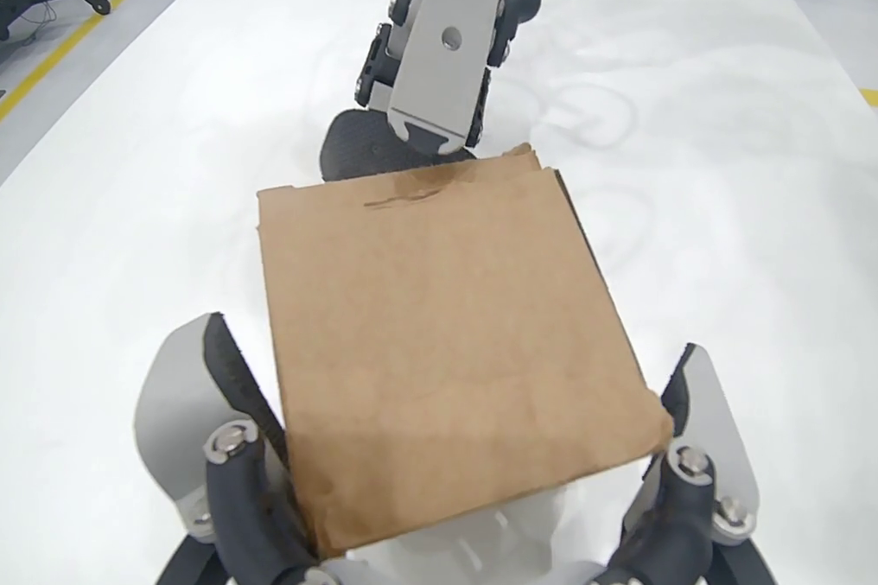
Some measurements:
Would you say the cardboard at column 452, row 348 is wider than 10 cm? No.
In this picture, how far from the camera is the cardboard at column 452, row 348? Around 10.0 cm.
